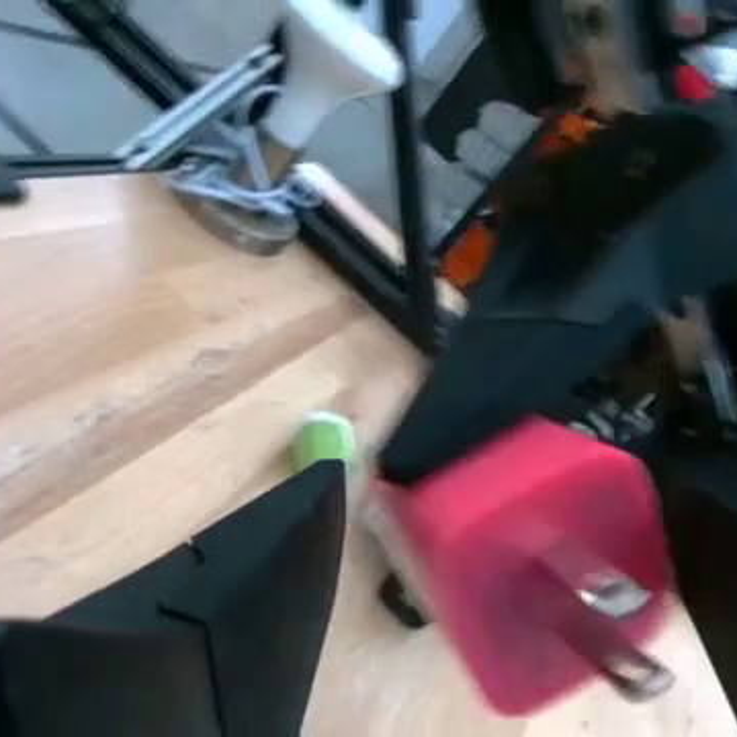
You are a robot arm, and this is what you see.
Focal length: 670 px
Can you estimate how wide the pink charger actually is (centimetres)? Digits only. 3.5
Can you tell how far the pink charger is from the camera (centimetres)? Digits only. 9.3
